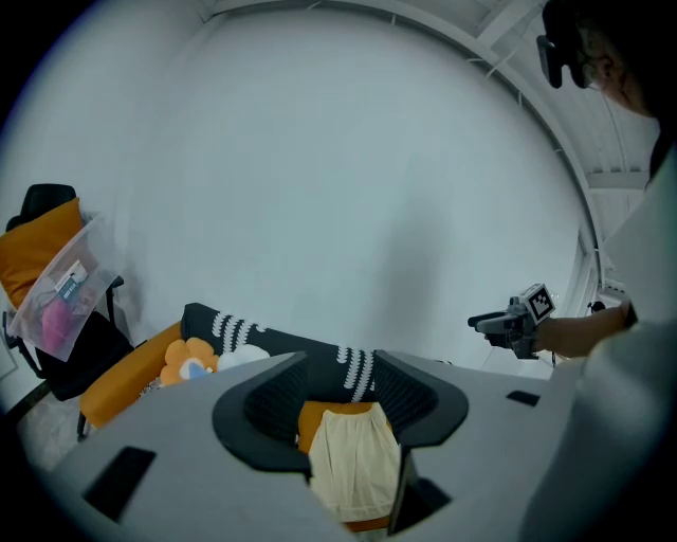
Less than 40 centimetres from the camera: is that where pixel (208, 267) is? Yes or no?
Answer:
no
I'm trying to tell which is farther from the camera, pixel (454, 311) or pixel (218, 277).
Answer:
pixel (454, 311)
What distance is pixel (284, 173) from the camera at, in cm? Leave out the unit.
Answer:
57.8
